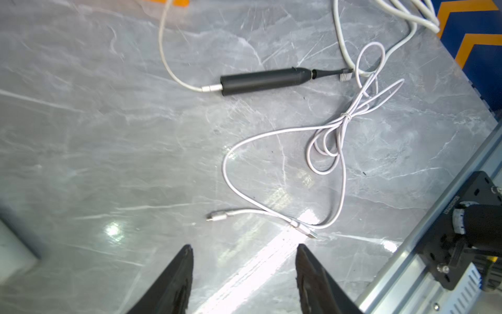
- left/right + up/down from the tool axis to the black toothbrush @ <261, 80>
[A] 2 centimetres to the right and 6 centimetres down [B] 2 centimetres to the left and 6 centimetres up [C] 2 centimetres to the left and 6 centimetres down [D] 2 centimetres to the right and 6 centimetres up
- D
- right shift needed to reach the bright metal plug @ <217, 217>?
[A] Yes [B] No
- B
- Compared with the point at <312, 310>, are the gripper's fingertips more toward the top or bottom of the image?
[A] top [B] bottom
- A
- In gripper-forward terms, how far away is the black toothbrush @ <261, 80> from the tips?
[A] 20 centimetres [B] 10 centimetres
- A
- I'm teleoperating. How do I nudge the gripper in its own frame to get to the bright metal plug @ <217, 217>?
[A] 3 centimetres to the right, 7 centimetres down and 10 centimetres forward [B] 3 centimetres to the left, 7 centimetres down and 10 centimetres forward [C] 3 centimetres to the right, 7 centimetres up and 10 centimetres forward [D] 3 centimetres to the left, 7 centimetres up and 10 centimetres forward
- B
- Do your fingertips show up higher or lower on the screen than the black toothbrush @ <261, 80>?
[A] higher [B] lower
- B
